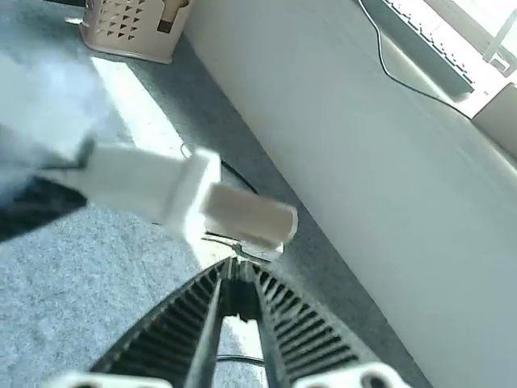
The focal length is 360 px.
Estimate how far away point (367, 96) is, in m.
0.473
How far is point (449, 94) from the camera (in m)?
0.401
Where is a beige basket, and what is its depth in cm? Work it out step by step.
Pixel: (129, 28)
Edges: (80, 31), (181, 31)
Apparent size = 181 − 80 = 101 px
Actual size ≈ 14.8 cm
Depth = focal length × actual size / apparent size = 360 × 14.8 / 101 = 52.8 cm
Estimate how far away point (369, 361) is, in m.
0.082
